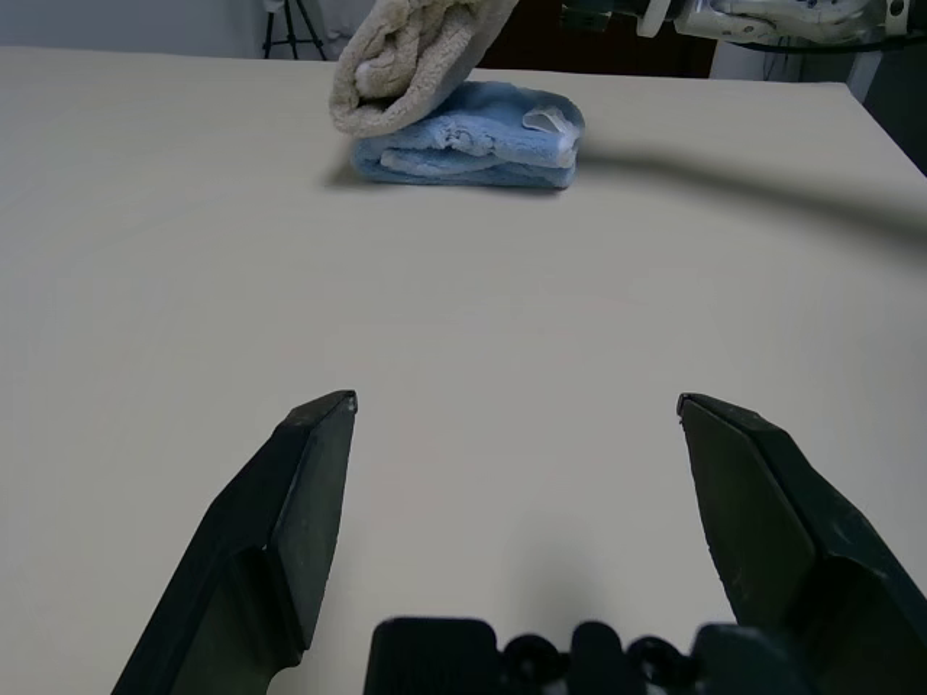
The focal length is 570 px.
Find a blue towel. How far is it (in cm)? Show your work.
Location: (497, 133)
Endpoints: (398, 131), (580, 136)
Span in the image = sqrt((580 - 398)**2 + (136 - 131)**2) = 182 px
Real span ~ 13.6 cm
Depth = focal length * real span / span in the image = 570 * 13.6 / 182 = 42.6 cm
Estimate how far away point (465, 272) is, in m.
0.348
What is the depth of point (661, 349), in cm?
28.7
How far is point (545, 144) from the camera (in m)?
0.411
